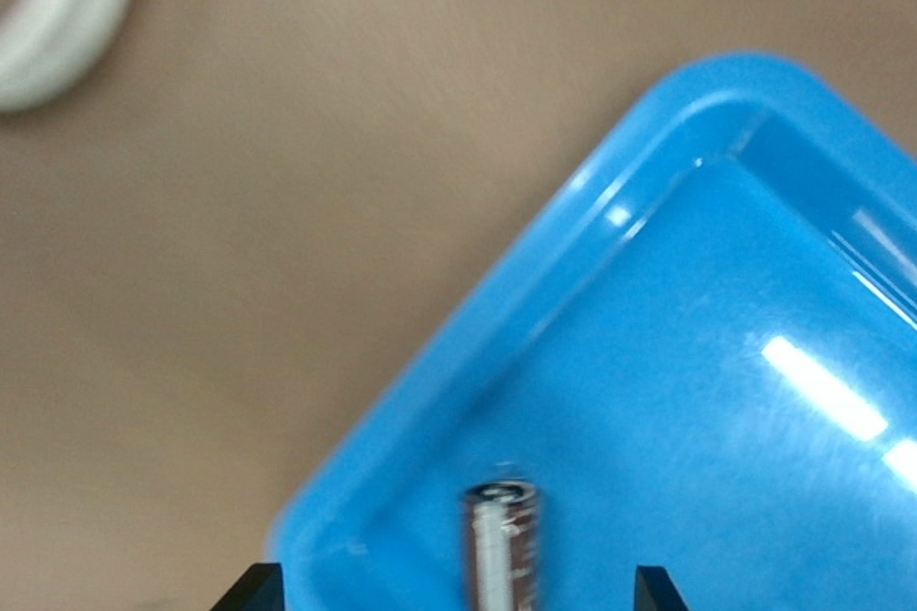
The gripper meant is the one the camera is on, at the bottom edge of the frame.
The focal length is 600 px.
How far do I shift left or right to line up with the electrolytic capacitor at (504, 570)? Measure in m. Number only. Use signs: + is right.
0.013
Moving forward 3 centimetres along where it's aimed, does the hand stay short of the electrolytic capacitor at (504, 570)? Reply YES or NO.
YES
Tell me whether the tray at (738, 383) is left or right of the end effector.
right
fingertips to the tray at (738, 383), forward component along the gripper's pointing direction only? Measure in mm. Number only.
58
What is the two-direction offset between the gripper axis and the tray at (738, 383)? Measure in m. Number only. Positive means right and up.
(0.098, 0.054)
